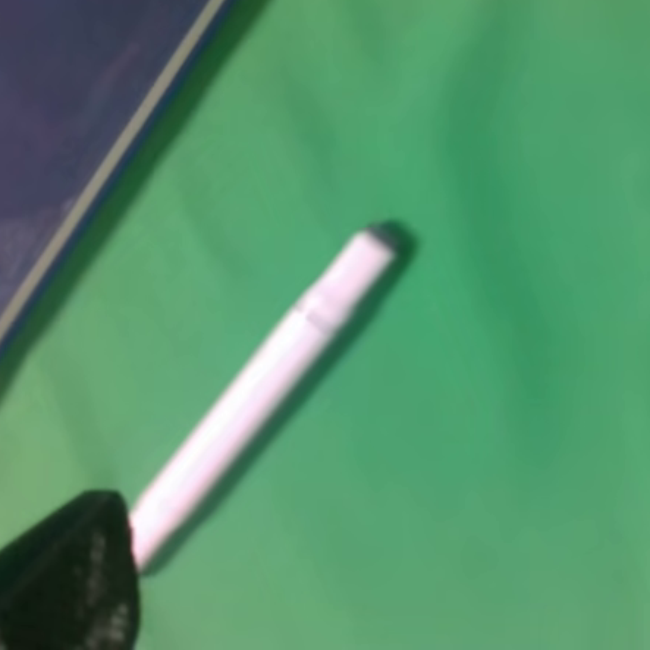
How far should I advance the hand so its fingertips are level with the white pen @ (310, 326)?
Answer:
158 millimetres.
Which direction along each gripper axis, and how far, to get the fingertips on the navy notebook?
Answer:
115 millimetres left, 45 millimetres up and 194 millimetres forward.
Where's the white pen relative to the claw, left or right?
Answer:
Left.
